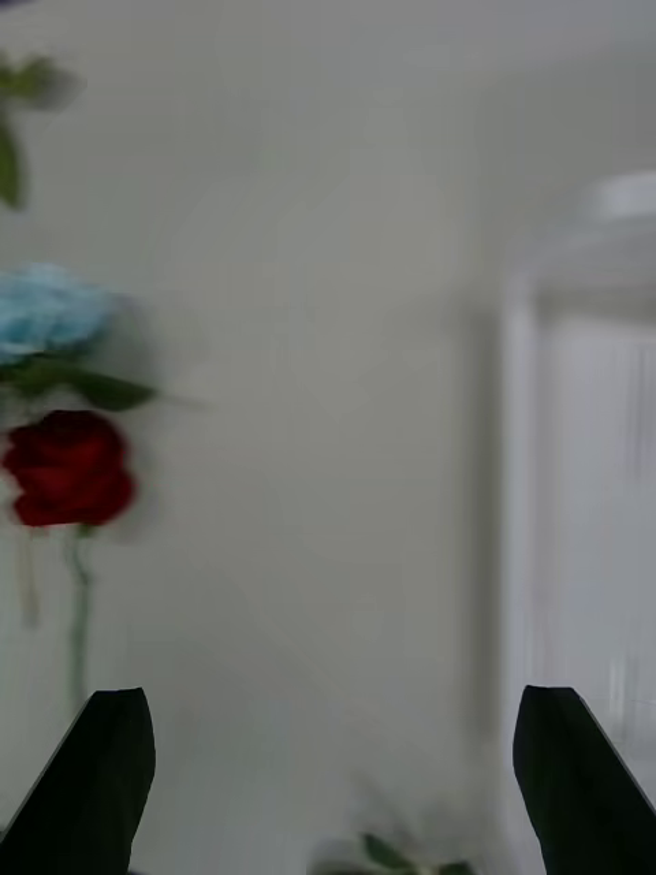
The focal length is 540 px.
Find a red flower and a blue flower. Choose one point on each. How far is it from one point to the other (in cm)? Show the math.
Red flower: at (60, 466), depth ≈ 36.8 cm
Blue flower: at (33, 308), depth ≈ 34.1 cm
Offset across the image ≈ 10.3 cm
Depth offset = 36.8 − 34.1 = 2.7 cm
Distance = √(offset across the image² + depth offset²) = √(10.3² + 2.7²) = 10.6 cm
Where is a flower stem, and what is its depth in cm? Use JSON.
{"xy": [81, 576], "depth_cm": 45.5}
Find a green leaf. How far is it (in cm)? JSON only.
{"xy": [375, 849], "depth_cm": 36.6}
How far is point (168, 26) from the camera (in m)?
0.355
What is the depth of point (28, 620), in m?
0.486
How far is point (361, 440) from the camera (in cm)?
35.4
